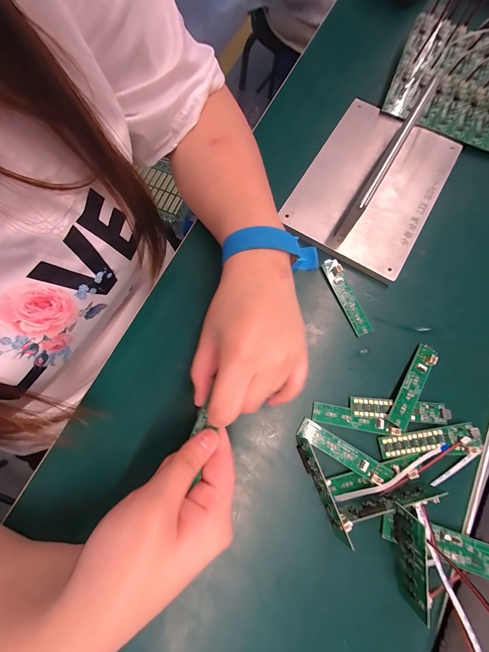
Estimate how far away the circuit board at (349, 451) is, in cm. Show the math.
Opposite edges: (300, 425), (388, 480)
Real span ≈ 9.0 cm
Span in the image = √((388 - 300)² + (480 - 425)²) = 104 px
Focal length ≈ 240 px
Distance from the camera = focal length · real span / span in the image = 240 · 9.0 / 104 = 20.8 cm
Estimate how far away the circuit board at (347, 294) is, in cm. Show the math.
Opposite edges: (327, 259), (365, 335)
Real span ≈ 8.6 cm
Span in the image = √((365 - 327)² + (335 - 259)²) = 85 px
Distance from the camera = focal length · real span / span in the image = 240 · 8.6 / 85 = 24.3 cm
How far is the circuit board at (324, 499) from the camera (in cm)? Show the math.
Opposite edges: (299, 437), (347, 546)
Real span ≈ 9.9 cm
Span in the image = √((347 - 299)² + (546 - 437)²) = 119 px
Distance from the camera = focal length · real span / span in the image = 240 · 9.9 / 119 = 20.0 cm
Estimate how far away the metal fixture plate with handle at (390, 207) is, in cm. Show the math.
Opposite edges: (434, 81), (335, 257)
Real span ≈ 20.2 cm
Span in the image = √((434 - 335)² + (257 - 81)²) = 202 px
Distance from the camera = focal length · real span / span in the image = 240 · 20.2 / 202 = 24.0 cm
